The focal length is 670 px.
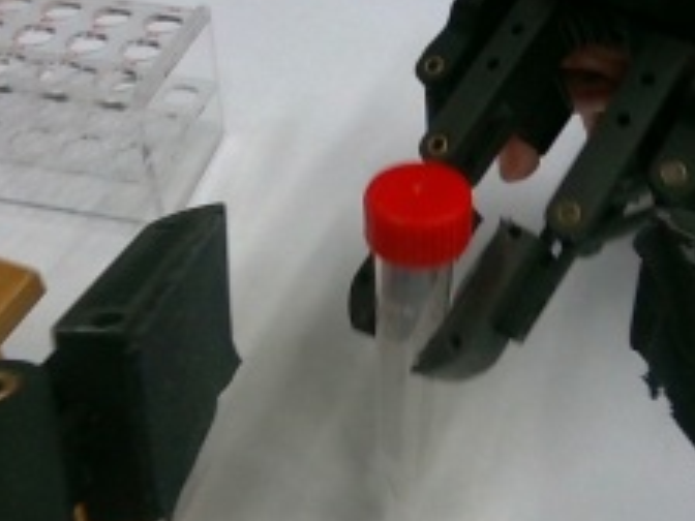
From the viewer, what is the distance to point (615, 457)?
24.1 centimetres

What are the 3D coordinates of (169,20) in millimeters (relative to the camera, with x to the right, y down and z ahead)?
(-82, -111, 306)

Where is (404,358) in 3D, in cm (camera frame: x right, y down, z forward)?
(1.3, 2.2, 15.6)

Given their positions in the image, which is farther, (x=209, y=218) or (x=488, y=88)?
(x=488, y=88)

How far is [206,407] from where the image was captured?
3.69 inches

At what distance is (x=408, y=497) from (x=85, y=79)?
20.1 centimetres

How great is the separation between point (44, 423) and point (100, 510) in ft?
0.065

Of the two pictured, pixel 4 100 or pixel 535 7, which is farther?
pixel 4 100

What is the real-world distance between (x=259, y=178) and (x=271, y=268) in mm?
61

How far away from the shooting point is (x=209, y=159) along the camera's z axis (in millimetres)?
342

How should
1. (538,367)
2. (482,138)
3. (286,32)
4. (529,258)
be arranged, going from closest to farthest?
(529,258) → (482,138) → (538,367) → (286,32)

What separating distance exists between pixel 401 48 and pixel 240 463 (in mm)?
290

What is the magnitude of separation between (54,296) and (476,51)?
0.202 m

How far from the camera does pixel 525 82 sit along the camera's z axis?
16.9cm

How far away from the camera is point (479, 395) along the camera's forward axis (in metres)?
0.257

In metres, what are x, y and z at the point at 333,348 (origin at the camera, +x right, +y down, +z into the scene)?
(-0.005, 0.035, 0.270)

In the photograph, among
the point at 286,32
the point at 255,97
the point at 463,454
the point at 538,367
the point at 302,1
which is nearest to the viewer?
the point at 463,454

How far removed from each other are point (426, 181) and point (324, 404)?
0.468 feet

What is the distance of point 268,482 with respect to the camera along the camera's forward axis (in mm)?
232

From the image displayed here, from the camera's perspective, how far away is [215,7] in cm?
45.2

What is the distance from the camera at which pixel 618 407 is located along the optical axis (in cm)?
25.4

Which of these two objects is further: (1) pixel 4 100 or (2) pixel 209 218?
(1) pixel 4 100

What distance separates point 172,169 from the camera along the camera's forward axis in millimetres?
313
